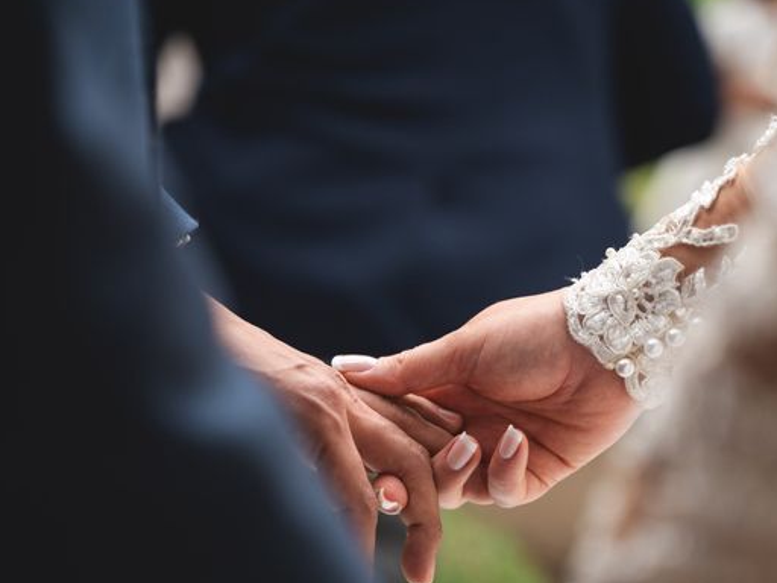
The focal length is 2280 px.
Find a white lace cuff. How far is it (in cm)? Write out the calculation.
Position in the image: (651, 289)
Edges: (603, 365), (773, 119)
Size in pixels = √((773 − 603)² + (365 − 119)²) = 299 px
Real size ≈ 12.5 cm
Distance from the camera = focal length × real size ÷ size in pixels = 2280 × 12.5 ÷ 299 = 95.3 cm
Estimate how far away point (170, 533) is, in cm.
64.2
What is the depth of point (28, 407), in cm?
63.3
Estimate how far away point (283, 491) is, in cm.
65.1
